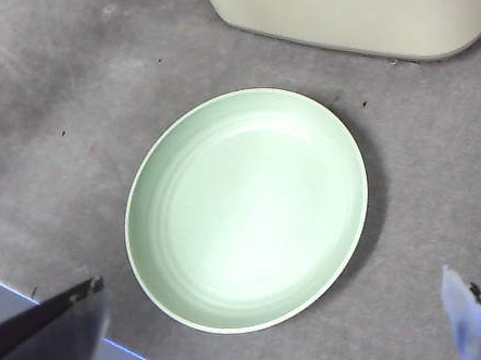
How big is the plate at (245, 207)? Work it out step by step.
Real span ≈ 19.4 cm
Opposite edges: (246, 89), (246, 332)
Span in pixels = 332 − 89 = 243 px
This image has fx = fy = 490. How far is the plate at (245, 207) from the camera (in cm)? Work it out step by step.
Distance = focal length × real span / span in pixels = 490 × 19.4 / 243 = 39.1 cm
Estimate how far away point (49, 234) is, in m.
0.447
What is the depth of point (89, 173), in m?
0.458
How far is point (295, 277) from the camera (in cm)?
36.1
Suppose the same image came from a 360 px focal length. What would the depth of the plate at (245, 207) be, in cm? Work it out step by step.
Distance = focal length × real span / span in pixels = 360 × 19.4 / 243 = 28.7 cm
